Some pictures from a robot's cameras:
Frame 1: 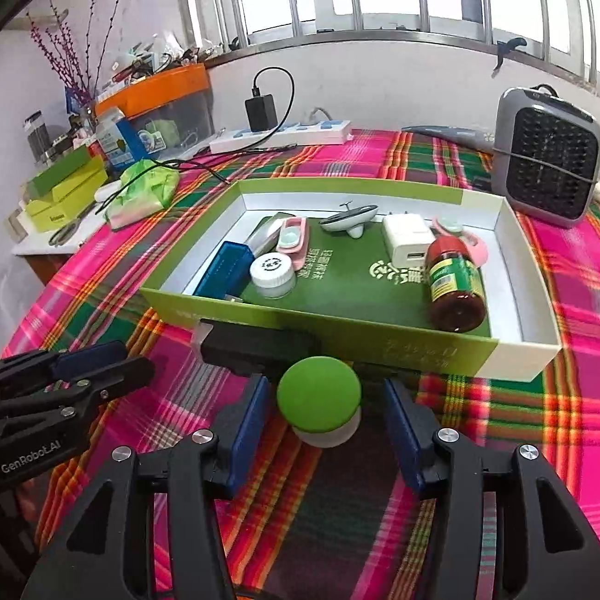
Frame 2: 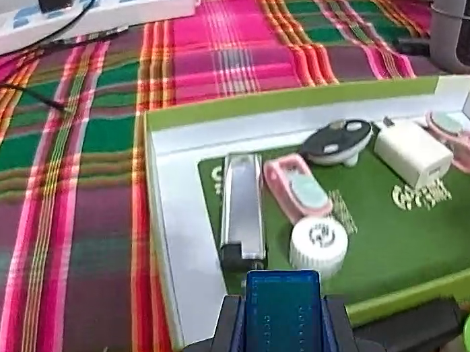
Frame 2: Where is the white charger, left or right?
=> right
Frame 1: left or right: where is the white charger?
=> right
